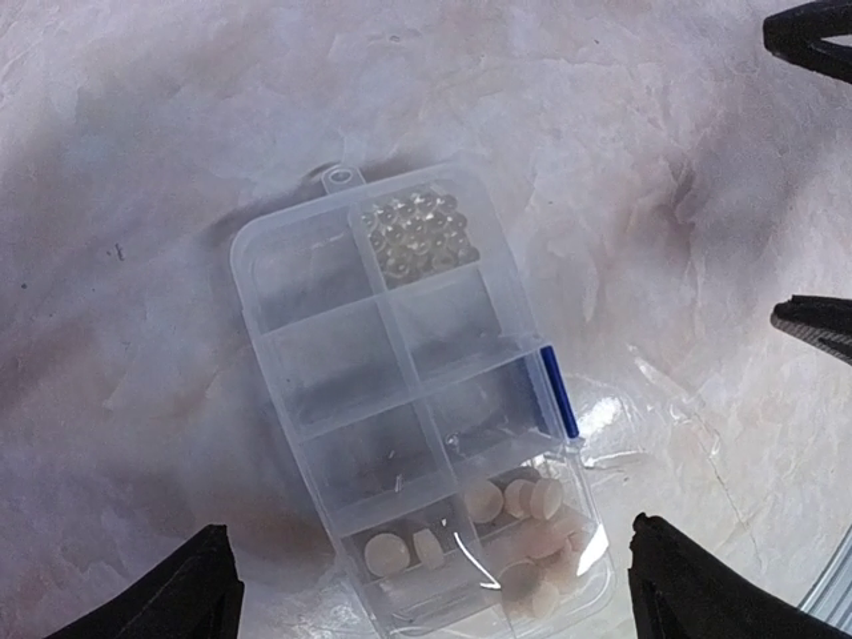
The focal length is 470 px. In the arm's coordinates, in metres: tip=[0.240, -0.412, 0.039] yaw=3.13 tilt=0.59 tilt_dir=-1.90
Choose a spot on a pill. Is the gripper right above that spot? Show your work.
Pill: pixel (386, 551)
Where the gripper would land: (409, 513)
Gap right in the picture ≈ -0.007 m
Gap up in the picture ≈ -0.012 m
Picture right, in the arm's axes = (cos(yaw), sin(yaw)) = (cos(3.13), sin(3.13)) = (-1.000, 0.012)
Picture up, in the arm's axes = (-sin(yaw), cos(yaw)) = (-0.012, -1.000)
Move = gap right * picture right + gap up * picture up = -0.007 * (-1.000, 0.012) + (-0.012) * (-0.012, -1.000) = (0.007, 0.012) m
Target = tip + move = (0.240, -0.412) + (0.007, 0.012) = (0.247, -0.400) m
Distance to move = sqrt(0.007^2 + 0.012^2) = 0.014 m
Lined up (within 0.02 m)? 0.014 < 0.02, so yes
